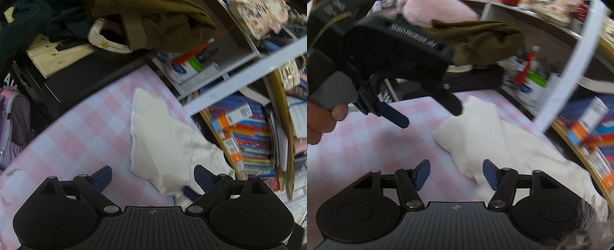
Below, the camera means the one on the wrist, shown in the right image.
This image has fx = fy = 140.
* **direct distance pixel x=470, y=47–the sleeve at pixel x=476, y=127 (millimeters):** 186
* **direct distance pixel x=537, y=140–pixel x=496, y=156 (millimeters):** 155
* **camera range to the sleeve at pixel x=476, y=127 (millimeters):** 288
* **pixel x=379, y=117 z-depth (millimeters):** 233
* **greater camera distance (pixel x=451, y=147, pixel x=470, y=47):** pixel x=470, y=47
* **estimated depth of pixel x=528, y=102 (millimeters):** 431
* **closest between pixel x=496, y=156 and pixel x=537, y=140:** pixel x=496, y=156
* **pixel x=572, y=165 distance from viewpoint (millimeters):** 264
